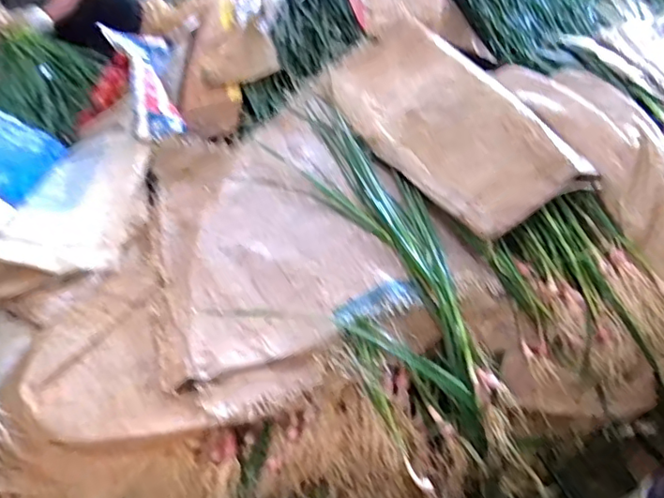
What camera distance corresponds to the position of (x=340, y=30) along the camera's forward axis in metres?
0.988

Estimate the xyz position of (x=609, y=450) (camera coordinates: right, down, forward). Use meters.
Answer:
(0.402, 0.291, 0.766)

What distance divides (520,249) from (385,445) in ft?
0.954

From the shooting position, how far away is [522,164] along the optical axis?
0.675 meters

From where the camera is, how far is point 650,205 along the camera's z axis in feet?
1.994

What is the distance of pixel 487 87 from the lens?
0.730m

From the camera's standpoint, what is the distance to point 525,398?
24.43 inches

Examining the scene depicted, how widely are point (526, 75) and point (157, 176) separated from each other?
599mm

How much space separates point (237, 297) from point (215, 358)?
0.271 feet

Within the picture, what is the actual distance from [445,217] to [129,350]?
1.382 feet

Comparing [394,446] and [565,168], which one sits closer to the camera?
[394,446]

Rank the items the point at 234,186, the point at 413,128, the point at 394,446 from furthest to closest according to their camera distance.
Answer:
the point at 234,186
the point at 413,128
the point at 394,446

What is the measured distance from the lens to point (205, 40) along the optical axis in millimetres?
1162

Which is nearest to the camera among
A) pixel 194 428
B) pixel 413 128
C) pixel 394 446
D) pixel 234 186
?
pixel 394 446

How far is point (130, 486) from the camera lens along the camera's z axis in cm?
65.2

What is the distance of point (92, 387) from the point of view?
672 mm

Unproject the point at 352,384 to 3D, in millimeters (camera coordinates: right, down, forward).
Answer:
(24, 138, 583)

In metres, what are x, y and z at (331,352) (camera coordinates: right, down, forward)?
(0.003, 0.110, 0.606)

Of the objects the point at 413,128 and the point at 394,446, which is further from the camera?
the point at 413,128

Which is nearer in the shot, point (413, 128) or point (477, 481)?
point (477, 481)

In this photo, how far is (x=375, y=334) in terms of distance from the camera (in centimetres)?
59.0

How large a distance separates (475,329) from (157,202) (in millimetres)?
534

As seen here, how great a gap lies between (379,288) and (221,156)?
47.7 cm
